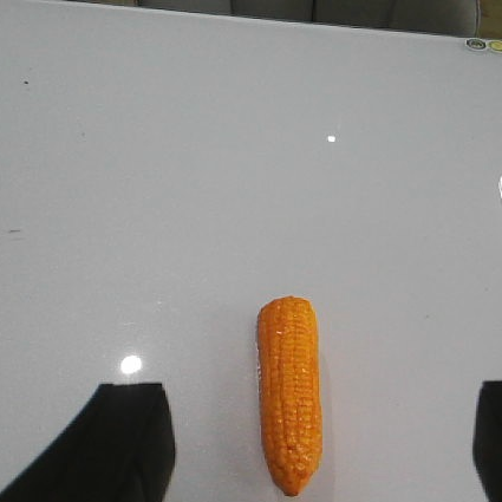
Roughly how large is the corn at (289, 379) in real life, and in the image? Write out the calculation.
Physical size ≈ 13.1 cm
Edges: (286, 298), (294, 495)
Size in the image = √((294 − 286)² + (495 − 298)²) = 197 px
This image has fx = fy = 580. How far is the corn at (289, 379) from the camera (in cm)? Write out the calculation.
Depth = focal length × physical size / size in the image = 580 × 13.1 / 197 = 38.6 cm
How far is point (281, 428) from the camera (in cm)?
36.0
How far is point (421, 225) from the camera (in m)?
0.537
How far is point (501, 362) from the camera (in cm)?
44.7
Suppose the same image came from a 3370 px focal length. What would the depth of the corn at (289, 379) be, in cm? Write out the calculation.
Depth = focal length × physical size / size in the image = 3370 × 13.1 / 197 = 224.1 cm
